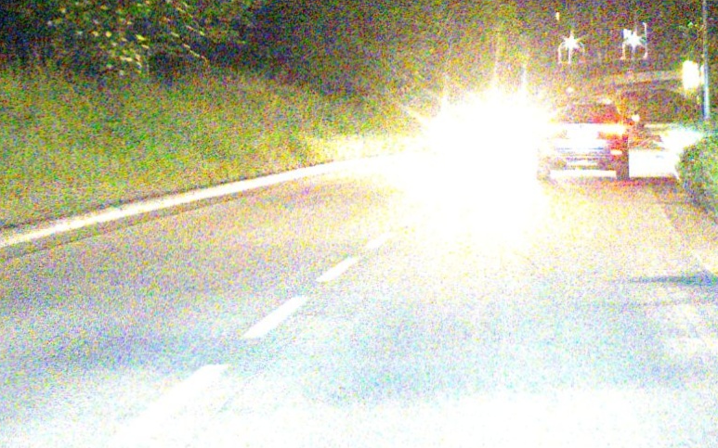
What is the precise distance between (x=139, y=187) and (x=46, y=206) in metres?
6.36

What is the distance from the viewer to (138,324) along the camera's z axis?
2094 cm

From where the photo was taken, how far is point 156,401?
51.9 ft

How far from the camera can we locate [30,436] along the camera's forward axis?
14.3 meters

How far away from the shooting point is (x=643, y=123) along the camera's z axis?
59.6 m

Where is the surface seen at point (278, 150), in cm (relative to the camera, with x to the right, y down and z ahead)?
(-147, -133, 5843)

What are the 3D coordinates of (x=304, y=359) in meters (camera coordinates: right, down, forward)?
(-0.31, 0.78, 18.43)

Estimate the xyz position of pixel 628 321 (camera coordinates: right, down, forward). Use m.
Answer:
(1.77, 0.64, 20.93)

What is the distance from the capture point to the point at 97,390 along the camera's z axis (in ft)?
53.9

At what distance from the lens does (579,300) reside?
2365cm

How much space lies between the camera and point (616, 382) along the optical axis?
661 inches

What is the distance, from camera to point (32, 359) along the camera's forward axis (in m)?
18.4

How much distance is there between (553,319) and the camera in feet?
70.4
